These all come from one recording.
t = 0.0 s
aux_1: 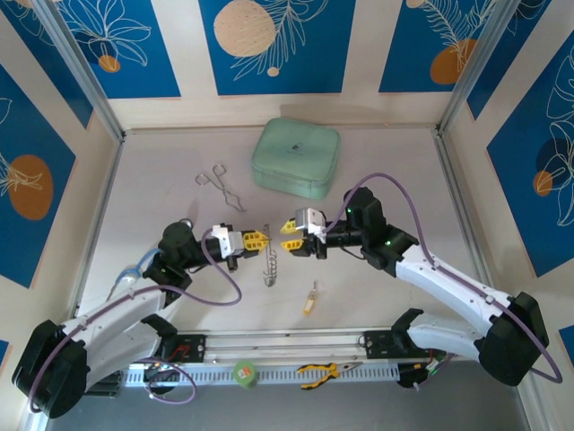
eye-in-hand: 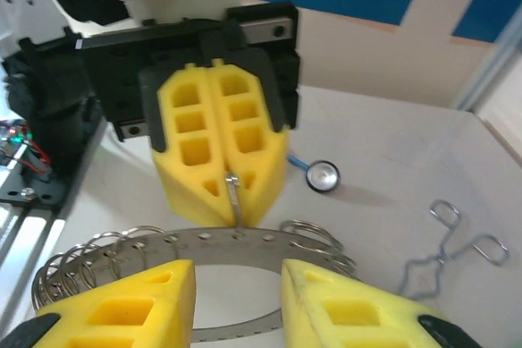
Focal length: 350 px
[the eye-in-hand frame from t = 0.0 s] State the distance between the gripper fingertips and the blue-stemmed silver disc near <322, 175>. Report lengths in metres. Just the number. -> 0.402
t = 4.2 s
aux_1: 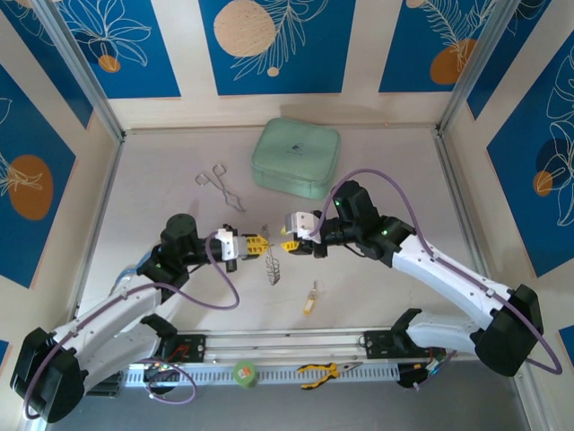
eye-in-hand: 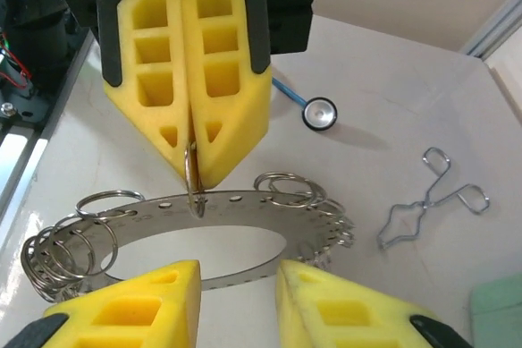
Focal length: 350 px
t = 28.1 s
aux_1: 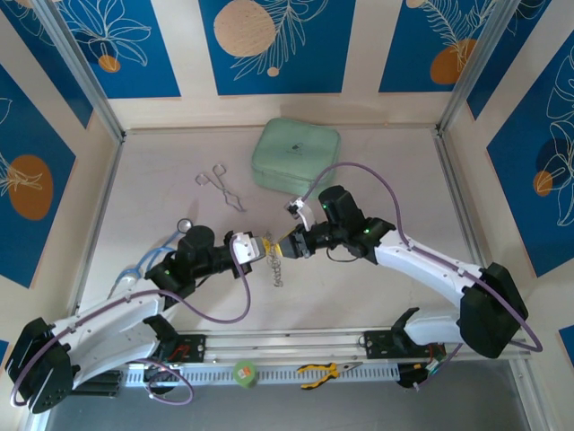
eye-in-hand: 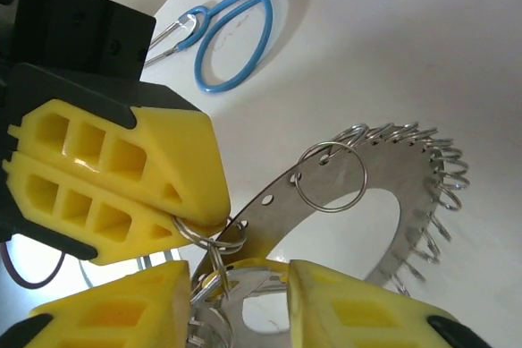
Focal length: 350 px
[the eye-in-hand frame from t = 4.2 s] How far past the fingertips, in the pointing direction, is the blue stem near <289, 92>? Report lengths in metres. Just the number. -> 0.401
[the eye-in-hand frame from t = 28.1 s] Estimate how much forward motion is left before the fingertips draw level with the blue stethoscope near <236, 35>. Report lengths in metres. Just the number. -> 0.374
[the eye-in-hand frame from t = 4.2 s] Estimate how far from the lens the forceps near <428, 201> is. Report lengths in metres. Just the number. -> 0.438
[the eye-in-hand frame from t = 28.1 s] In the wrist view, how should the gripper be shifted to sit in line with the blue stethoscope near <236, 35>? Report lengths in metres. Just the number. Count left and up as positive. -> +0.002, +0.007
